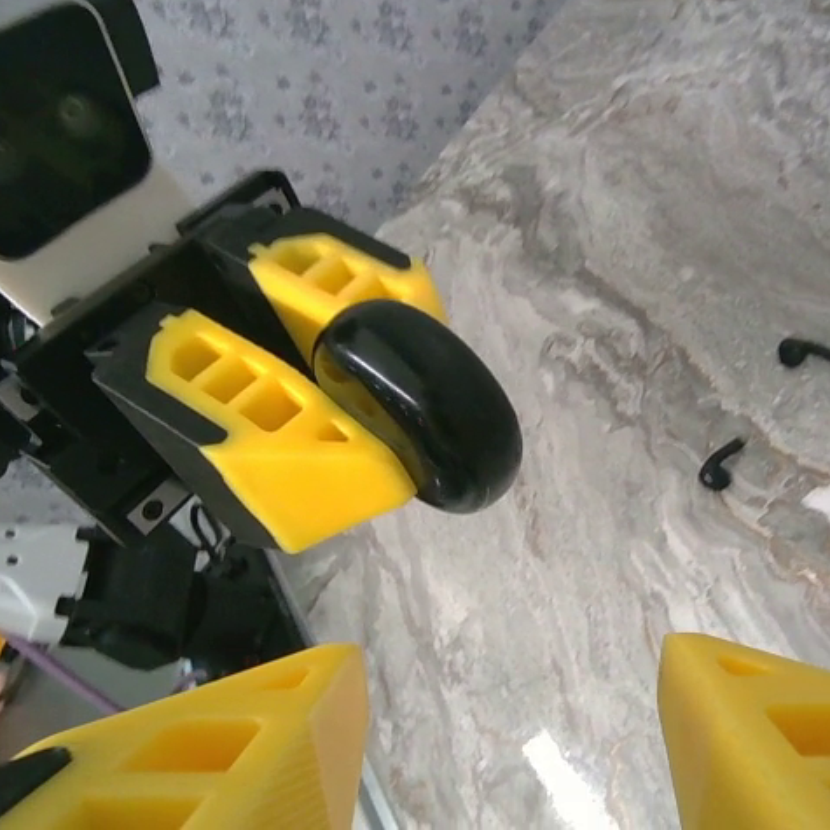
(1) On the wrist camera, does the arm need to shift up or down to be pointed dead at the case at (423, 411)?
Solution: Up, in the camera frame.
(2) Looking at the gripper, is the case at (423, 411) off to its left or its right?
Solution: Confirmed: left.
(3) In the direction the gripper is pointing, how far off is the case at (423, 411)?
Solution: Still 4.3 centimeters.
